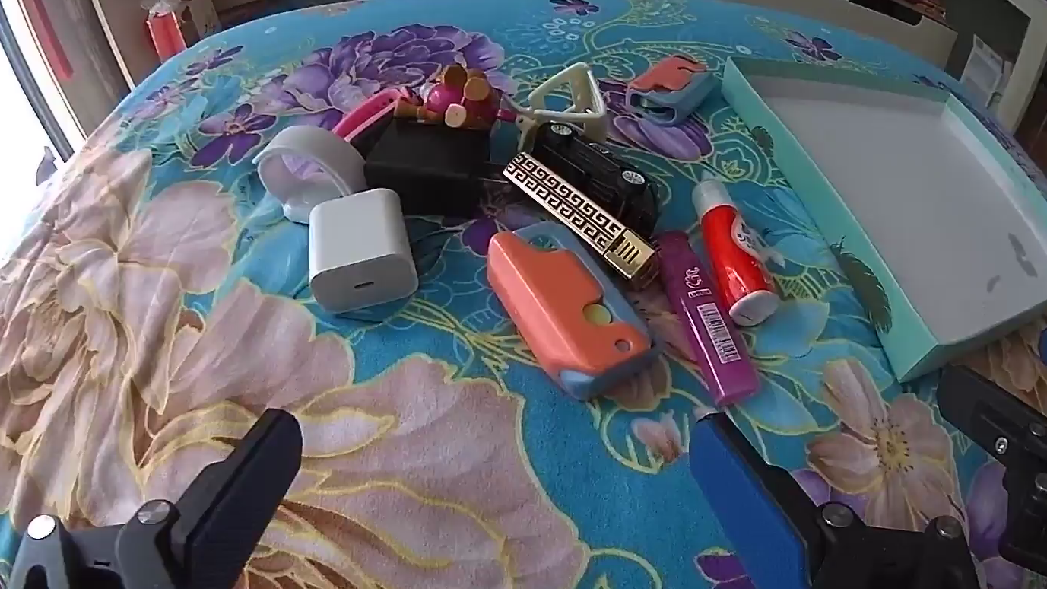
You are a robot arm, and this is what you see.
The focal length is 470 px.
> Quick check: width of the white charger block at 363,263 in inches? Answer in JSON.
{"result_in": 1.6}
> closer to camera: the purple lighter or the white charger block at 363,263? Answer in JSON.
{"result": "purple lighter"}
